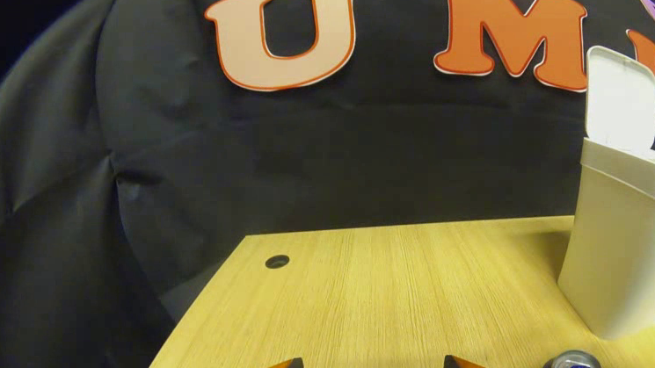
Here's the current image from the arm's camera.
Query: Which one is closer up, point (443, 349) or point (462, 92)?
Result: Point (443, 349) is in front.
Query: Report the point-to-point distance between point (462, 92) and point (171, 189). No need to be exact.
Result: That's roughly 0.67 metres.
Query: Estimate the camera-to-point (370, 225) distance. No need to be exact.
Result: Depth: 0.60 metres.
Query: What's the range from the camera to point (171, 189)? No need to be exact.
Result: It's roughly 0.60 metres from the lens.
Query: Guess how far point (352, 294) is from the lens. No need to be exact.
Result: Maybe 0.37 metres.
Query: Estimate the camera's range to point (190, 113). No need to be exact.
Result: The camera is 0.57 metres from point (190, 113).
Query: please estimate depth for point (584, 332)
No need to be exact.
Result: Looks like 0.19 metres.
